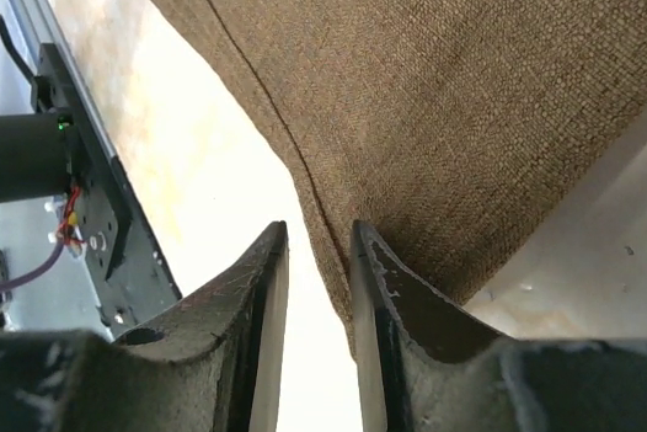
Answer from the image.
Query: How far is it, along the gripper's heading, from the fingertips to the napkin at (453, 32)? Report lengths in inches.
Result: roughly 1.3 inches
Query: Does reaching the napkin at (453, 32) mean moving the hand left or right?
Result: right
